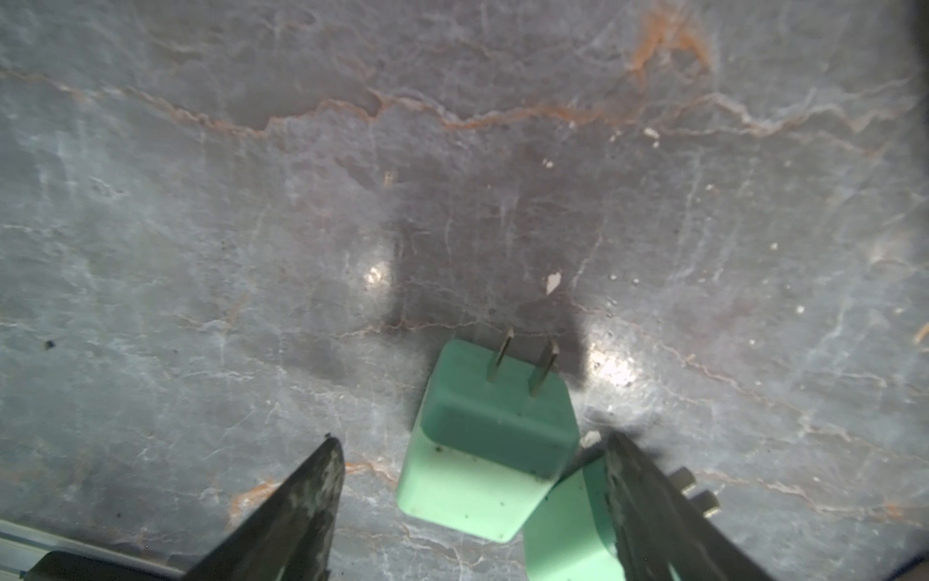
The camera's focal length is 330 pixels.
Is the mint green plug's width under 0.074m? Write 1 for yes and 0 for no. Answer: 1
What depth does the camera see the mint green plug at? Reply in plain English. Answer: The mint green plug appears at a camera distance of 0.09m.
